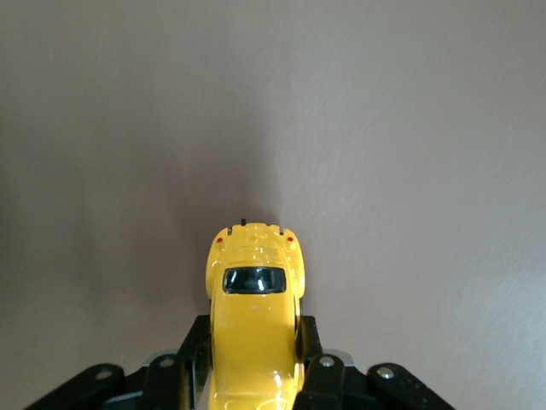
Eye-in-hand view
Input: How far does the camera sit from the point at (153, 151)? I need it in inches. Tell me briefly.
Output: The estimated depth of the point at (153, 151) from the camera is 7.1 in.
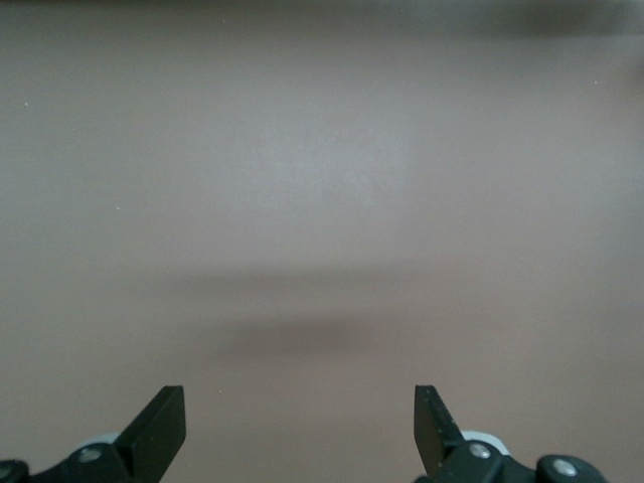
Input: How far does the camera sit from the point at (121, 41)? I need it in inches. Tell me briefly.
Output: The estimated depth of the point at (121, 41) from the camera is 19.5 in.
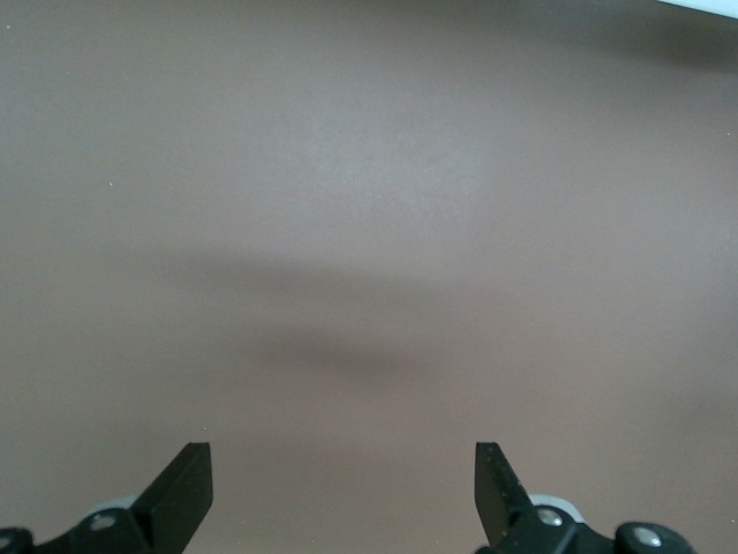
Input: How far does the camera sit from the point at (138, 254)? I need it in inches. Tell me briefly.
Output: The estimated depth of the point at (138, 254) from the camera is 18.8 in.
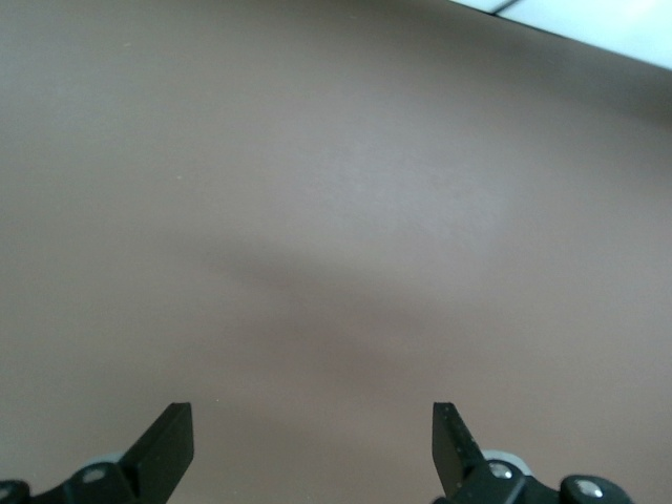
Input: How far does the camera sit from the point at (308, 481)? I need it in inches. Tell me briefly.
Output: The estimated depth of the point at (308, 481) from the camera is 20.5 in.
